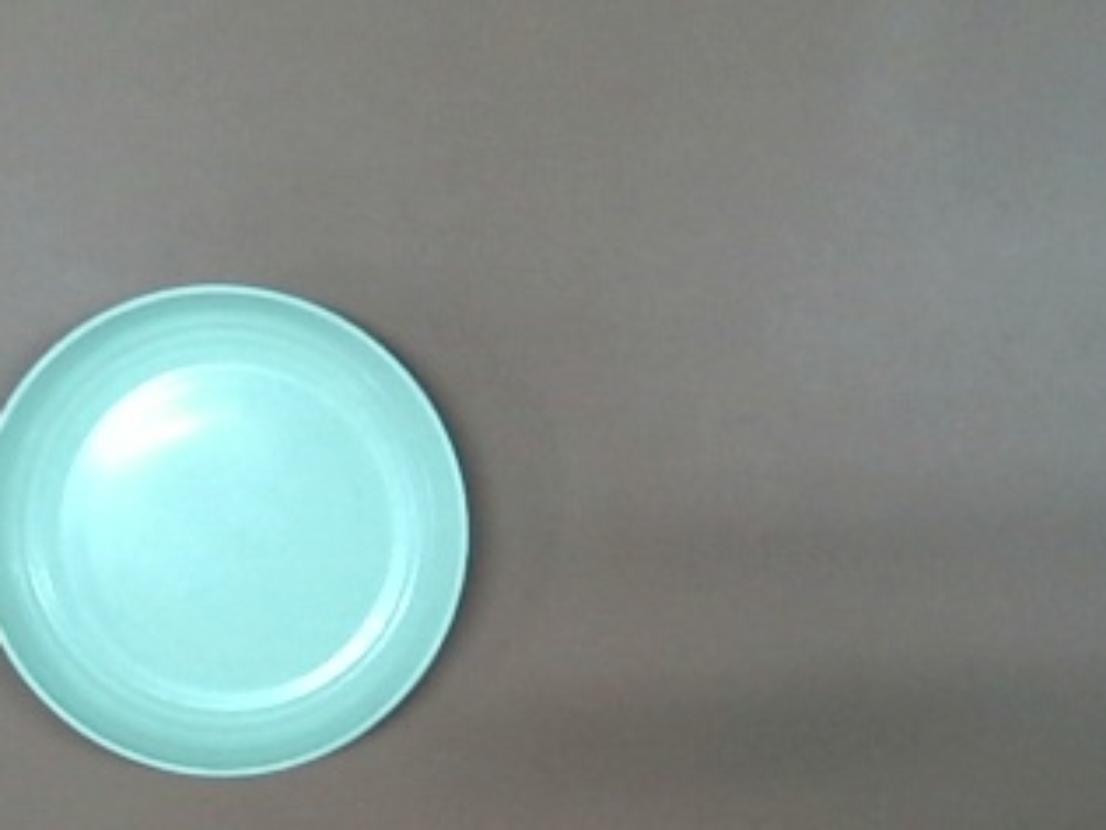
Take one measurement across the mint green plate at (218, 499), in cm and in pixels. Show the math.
Actual span: about 19.8 cm
Opposite edges: (220, 288), (220, 775)
Span in the image = 775 - 288 = 487 px
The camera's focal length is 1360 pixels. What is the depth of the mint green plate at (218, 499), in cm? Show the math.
Depth = focal length * actual span / span in the image = 1360 * 19.8 / 487 = 55.3 cm
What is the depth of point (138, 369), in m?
0.56
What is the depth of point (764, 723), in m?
0.59
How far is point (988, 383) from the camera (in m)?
0.58
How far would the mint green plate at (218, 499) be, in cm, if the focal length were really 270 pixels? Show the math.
Depth = focal length * actual span / span in the image = 270 * 19.8 / 487 = 11.0 cm
